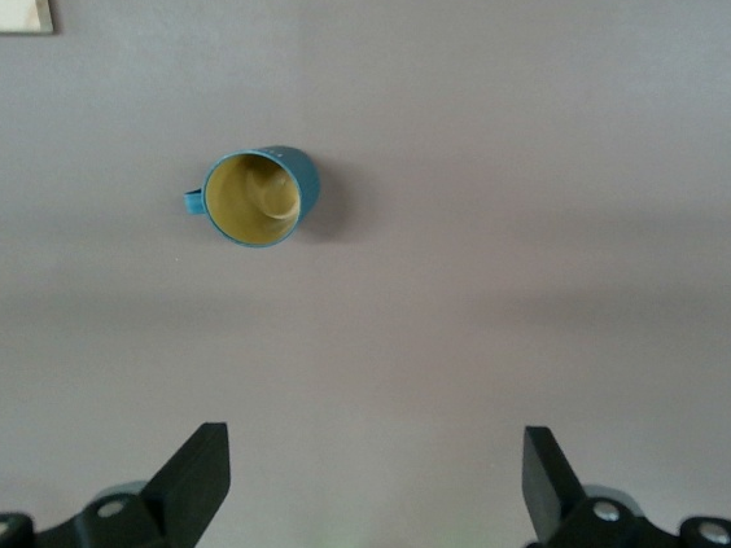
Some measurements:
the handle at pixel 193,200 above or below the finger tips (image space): Above.
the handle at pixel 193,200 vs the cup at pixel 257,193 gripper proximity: The handle.
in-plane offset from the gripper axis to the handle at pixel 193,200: 6.9 inches left; 3.0 inches up.
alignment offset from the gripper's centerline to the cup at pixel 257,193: 5.7 inches left; 3.2 inches up.
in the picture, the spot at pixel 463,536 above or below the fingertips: Below.
